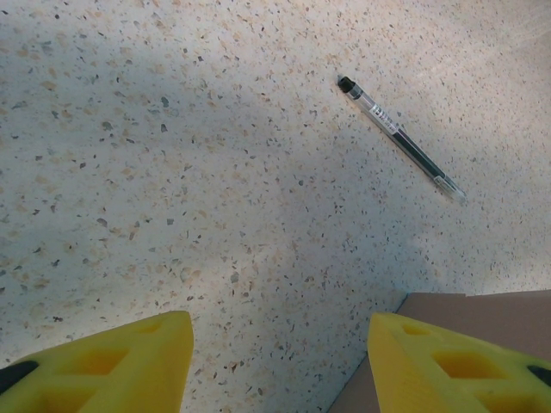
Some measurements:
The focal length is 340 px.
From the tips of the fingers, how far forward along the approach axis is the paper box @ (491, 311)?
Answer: approx. 6.1 centimeters
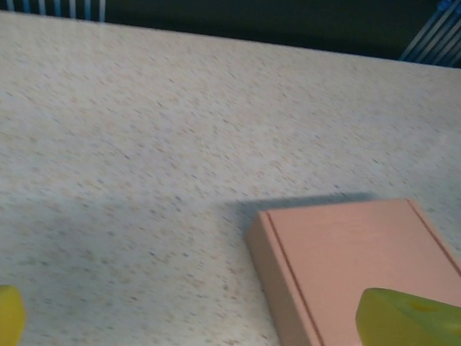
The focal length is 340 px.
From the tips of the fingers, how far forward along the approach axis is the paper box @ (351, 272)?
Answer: approx. 11.8 centimeters
